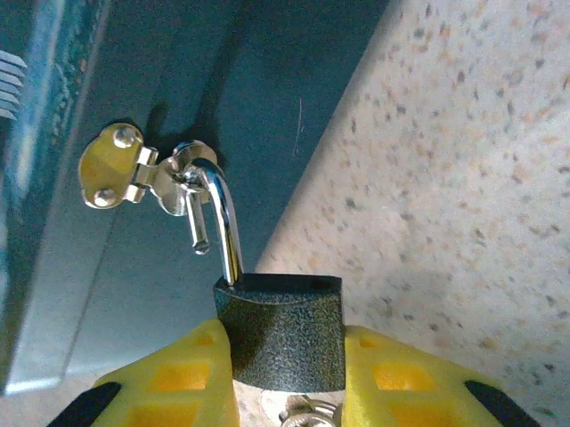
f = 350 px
Is it more than 20 cm from the camera to point (396, 318)? (Y/N)
=> N
Quick one: depth of the hasp at pixel (111, 169) (centimeters)?
=> The hasp at pixel (111, 169) has a depth from the camera of 8.4 cm.
Checking: how far is point (178, 258) from my camera right now (centimeters)?
=> By my estimate, point (178, 258) is 11.7 cm from the camera.
Which one is closer to the lens, the padlock at pixel (280, 316) or the tin at pixel (134, 294), in this image?
=> Between the padlock at pixel (280, 316) and the tin at pixel (134, 294), the one that comes first in depth is the padlock.
Could you figure out which of the shackle at pixel (227, 231) and point (95, 25) is farther away?
=> Ranking the shackle at pixel (227, 231) and point (95, 25) by depth, the farther comes out as the shackle at pixel (227, 231).
